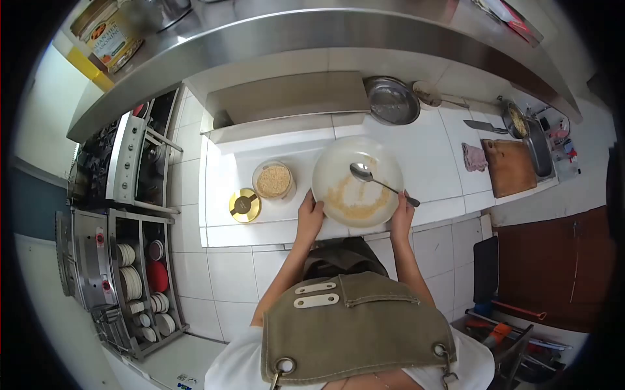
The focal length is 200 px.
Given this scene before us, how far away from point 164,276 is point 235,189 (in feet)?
4.401

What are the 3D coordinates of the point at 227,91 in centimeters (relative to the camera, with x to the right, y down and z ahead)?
(-27.0, -30.8, 50.1)

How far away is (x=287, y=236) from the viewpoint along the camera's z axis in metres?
0.504

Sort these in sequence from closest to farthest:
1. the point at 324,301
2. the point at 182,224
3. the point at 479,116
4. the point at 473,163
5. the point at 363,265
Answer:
the point at 324,301 < the point at 363,265 < the point at 473,163 < the point at 479,116 < the point at 182,224

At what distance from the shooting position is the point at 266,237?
497mm

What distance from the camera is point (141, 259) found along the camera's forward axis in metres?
0.887

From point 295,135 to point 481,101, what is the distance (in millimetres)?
834

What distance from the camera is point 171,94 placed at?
142.4 centimetres

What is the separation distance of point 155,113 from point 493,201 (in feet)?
8.552

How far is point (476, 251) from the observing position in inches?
51.03

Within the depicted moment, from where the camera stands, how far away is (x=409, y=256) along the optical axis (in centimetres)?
39.8

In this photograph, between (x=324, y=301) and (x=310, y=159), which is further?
(x=310, y=159)

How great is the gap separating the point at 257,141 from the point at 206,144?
0.594ft

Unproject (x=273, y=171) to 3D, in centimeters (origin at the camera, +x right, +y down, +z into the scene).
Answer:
(-10.1, -5.2, 45.7)

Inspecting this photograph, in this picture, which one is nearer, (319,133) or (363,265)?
(363,265)

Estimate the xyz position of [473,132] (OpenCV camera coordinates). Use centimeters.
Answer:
(58.3, -22.6, 54.9)

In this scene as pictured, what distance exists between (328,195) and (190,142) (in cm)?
161.8

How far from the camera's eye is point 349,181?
51.1 centimetres

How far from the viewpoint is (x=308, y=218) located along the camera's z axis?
417 millimetres

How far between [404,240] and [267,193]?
331 millimetres

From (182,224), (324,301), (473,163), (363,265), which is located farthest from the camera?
(182,224)

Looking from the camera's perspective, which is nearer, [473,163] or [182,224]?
[473,163]

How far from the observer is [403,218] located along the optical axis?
0.417 m
